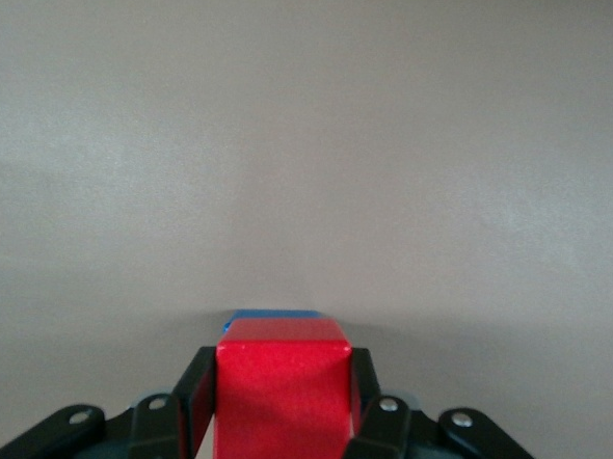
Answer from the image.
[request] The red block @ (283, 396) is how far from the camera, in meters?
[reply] roughly 0.146 metres
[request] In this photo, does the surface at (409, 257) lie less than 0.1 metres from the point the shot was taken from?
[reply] no
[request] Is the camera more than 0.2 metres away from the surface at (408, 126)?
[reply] yes
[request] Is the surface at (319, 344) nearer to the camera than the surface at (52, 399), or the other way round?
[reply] the surface at (319, 344)
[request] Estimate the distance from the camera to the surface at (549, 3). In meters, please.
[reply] roughly 0.259 metres
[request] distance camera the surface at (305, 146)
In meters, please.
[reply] roughly 0.247 metres
